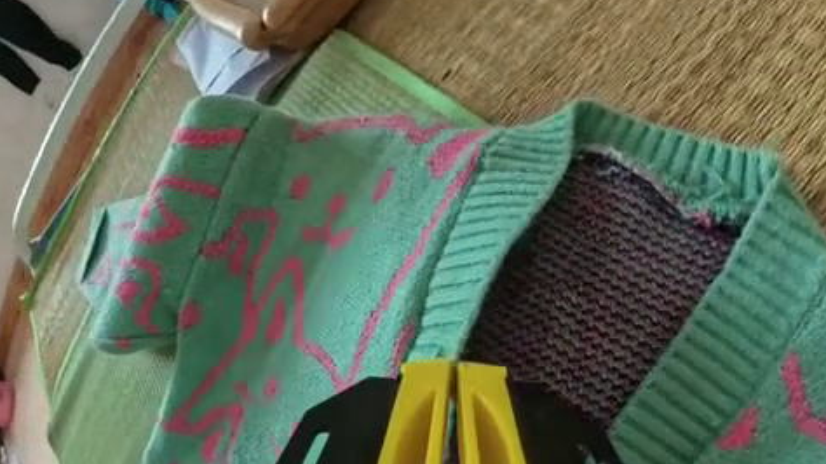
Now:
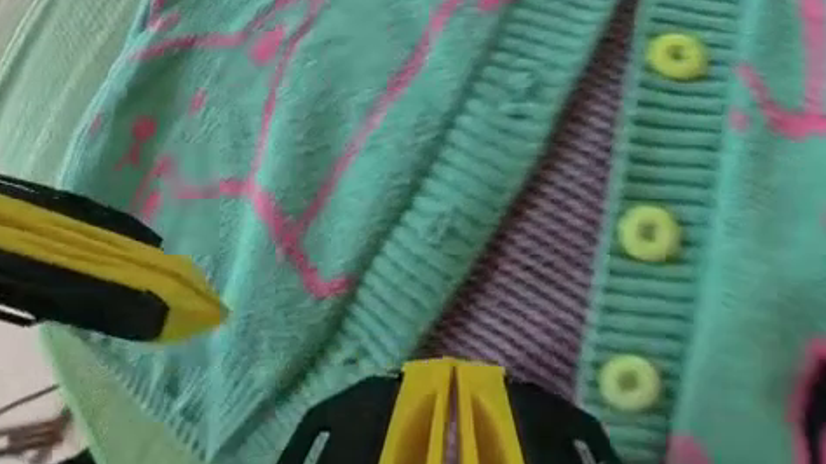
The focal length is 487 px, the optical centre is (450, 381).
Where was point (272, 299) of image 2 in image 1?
out of view
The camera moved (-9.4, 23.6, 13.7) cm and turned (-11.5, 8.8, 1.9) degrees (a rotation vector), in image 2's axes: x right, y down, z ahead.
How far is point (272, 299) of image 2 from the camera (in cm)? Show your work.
Same point in image 1: out of view, so can't triangulate
Depth ~ 18.4 cm
